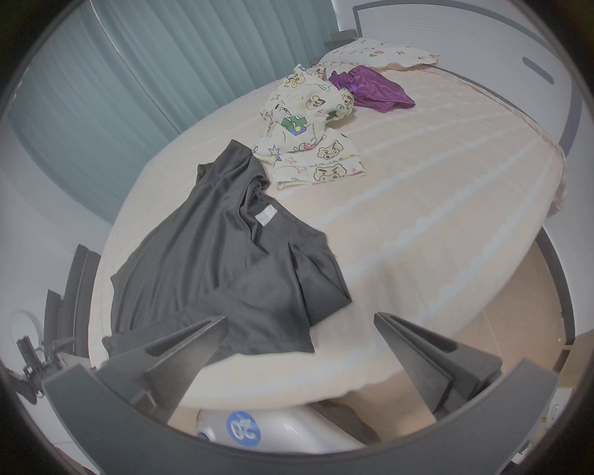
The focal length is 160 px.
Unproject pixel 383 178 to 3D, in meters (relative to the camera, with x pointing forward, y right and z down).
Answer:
(0.209, 0.126, -0.087)

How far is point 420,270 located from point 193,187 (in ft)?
1.483

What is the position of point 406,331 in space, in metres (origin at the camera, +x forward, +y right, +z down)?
(0.060, 0.052, 0.044)

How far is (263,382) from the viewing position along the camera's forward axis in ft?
0.425

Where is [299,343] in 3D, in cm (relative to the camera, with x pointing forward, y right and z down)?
(13.9, 0.2, 10.3)

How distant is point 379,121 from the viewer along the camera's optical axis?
0.917 ft

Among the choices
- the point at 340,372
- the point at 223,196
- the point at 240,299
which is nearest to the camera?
the point at 340,372

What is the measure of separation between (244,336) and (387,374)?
15.0 centimetres

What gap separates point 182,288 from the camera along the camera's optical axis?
0.209 m

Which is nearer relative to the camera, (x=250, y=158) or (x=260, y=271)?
(x=260, y=271)

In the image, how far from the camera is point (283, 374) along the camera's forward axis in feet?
0.427

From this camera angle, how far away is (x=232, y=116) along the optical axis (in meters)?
0.599

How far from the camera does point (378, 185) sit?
0.206 meters

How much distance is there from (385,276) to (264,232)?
0.536ft

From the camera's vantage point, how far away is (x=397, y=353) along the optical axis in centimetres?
6.2

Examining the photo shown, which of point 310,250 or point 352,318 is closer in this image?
point 352,318

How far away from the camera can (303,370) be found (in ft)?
0.420

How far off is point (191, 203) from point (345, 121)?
38.7 centimetres

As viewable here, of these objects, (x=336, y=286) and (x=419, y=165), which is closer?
(x=336, y=286)

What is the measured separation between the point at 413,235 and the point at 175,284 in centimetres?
34.7

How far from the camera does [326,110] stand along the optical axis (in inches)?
10.51

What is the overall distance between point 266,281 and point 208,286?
96 millimetres

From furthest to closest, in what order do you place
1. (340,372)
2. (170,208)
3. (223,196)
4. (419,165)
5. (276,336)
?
(170,208) > (223,196) > (419,165) > (276,336) > (340,372)
